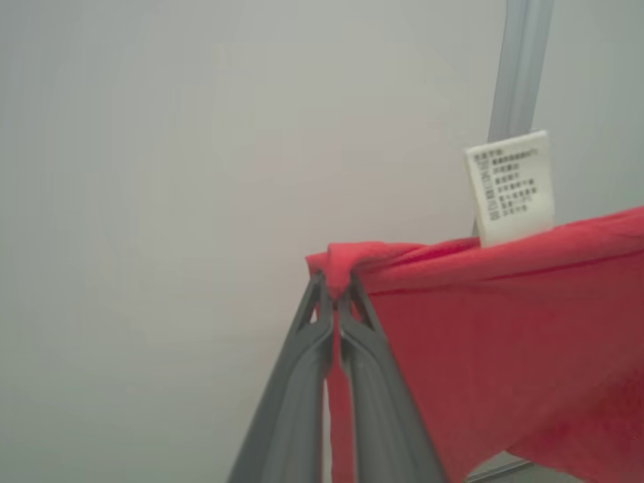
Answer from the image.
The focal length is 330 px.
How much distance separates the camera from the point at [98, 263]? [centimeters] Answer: 31.3 cm
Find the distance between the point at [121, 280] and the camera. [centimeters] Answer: 32.4 cm
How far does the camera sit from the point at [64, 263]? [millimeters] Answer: 305 mm
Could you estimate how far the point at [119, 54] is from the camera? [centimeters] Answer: 25.8 cm
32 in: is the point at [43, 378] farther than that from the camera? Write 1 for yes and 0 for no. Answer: 0
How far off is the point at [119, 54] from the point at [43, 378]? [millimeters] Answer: 315 mm
